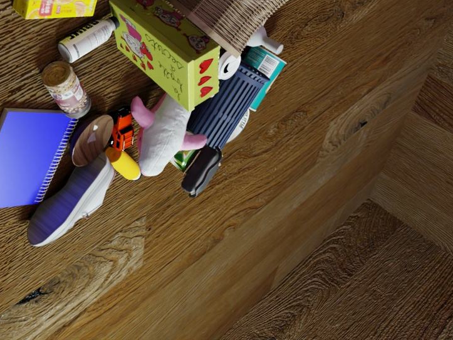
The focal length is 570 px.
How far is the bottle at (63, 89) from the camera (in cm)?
101.6
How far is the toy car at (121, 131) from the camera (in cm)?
121.2
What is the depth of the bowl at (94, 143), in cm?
114.7
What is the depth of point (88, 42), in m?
0.977
